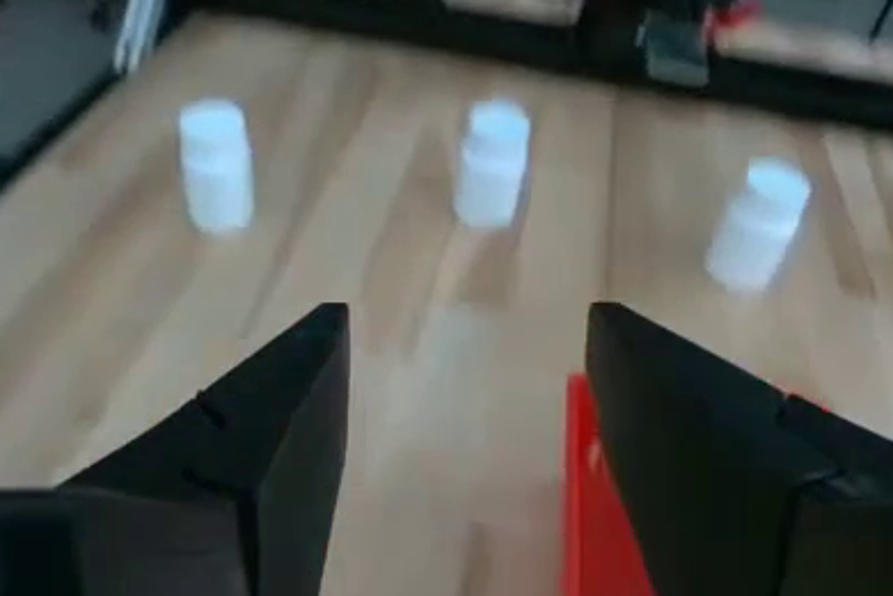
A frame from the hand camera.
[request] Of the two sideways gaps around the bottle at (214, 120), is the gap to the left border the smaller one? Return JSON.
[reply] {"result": "yes"}
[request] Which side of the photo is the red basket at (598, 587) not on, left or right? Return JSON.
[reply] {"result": "left"}
